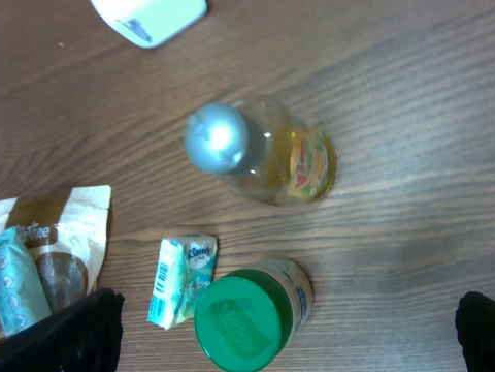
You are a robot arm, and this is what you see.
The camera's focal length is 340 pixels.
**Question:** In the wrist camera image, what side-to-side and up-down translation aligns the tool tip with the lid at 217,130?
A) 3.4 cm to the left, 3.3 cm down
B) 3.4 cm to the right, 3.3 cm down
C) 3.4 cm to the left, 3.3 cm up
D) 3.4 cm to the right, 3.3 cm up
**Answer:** C

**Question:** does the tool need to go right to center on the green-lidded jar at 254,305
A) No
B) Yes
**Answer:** A

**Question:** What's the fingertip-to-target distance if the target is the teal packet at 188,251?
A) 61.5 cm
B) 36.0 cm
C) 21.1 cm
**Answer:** C

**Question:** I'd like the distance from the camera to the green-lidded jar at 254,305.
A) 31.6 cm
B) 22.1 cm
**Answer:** B

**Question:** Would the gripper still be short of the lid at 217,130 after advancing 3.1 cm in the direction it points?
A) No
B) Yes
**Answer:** B

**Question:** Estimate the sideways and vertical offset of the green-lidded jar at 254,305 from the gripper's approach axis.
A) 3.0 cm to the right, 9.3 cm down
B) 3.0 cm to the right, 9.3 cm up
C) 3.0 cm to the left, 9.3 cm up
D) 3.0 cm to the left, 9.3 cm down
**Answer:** D

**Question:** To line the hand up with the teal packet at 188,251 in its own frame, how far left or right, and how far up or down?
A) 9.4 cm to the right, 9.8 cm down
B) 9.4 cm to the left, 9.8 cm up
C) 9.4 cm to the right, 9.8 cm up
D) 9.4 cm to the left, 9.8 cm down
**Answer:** D

